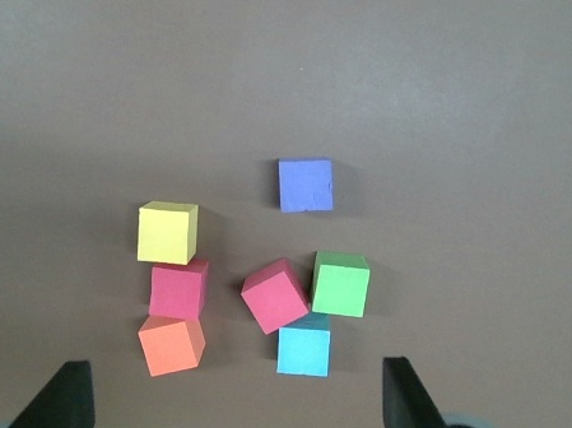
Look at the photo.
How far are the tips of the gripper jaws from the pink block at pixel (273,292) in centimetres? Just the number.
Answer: 41.9
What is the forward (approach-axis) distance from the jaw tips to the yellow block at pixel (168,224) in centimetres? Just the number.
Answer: 40.7
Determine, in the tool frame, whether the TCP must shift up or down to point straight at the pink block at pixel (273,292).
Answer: down
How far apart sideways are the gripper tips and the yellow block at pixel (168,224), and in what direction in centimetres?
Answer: left 10.4
